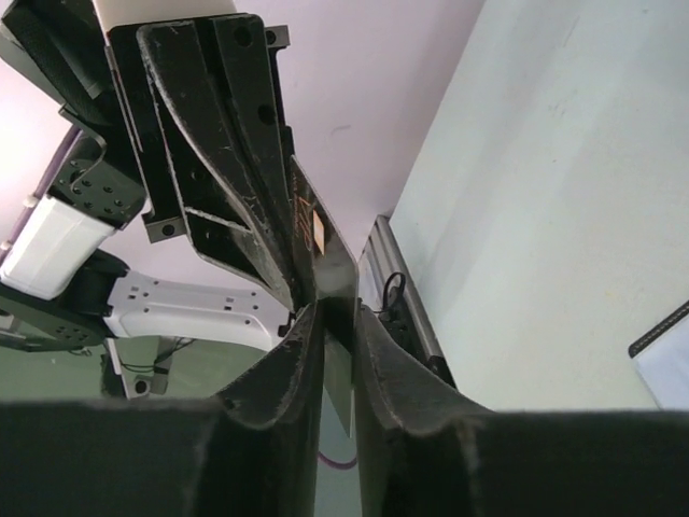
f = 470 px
Q: Determine the distance from the point at (662, 389) to the point at (554, 294). [cm] Number only.
A: 10.9
Q: is the point at (473, 341) nearer to camera compared to the point at (662, 389)
Yes or no?
A: no
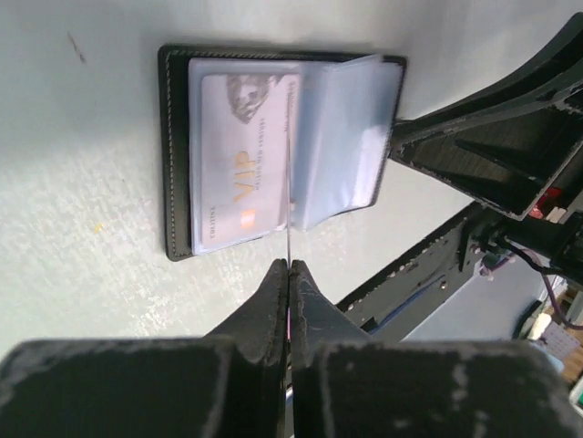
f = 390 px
Q: Determine the distance from the point at (404, 64) to the point at (492, 265). [cm] Number only.
A: 37.9
Q: is the point at (404, 64) nearer to camera compared to the point at (268, 88)
Yes or no?
A: no
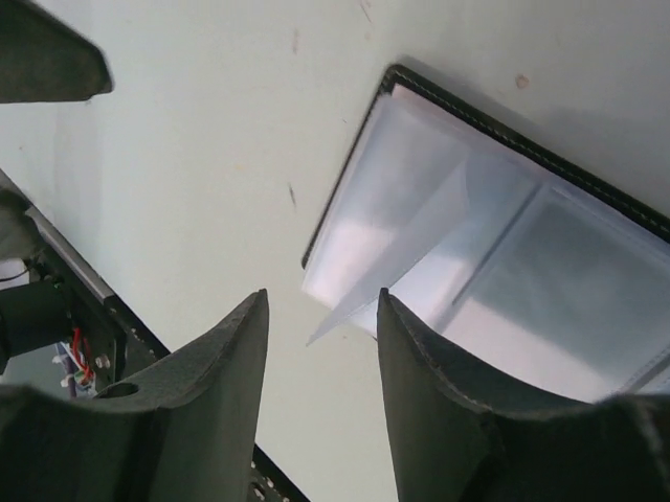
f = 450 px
Q: Determine the distance from the point at (18, 170) to the point at (604, 377). [cm] Number only.
A: 56.2
Q: is the point at (116, 355) nearer to camera compared to the point at (604, 377)
Yes or no?
A: no
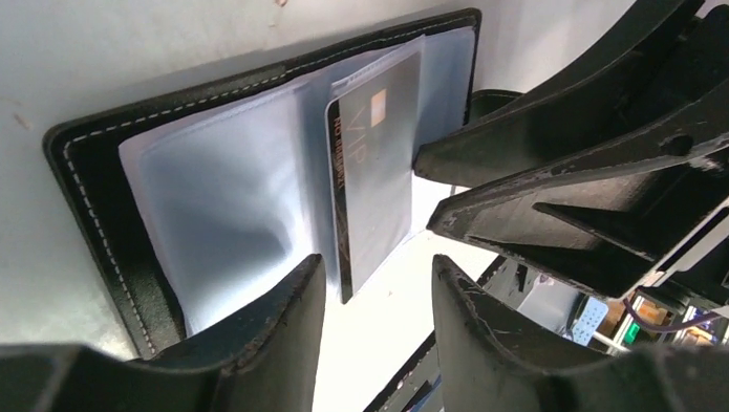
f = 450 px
Q: Determine the distance from the point at (651, 63) to the point at (401, 376). [cm] Number only.
A: 23.8
Q: is the point at (401, 376) nearer to camera compared to the point at (651, 63)
Yes or no?
A: no
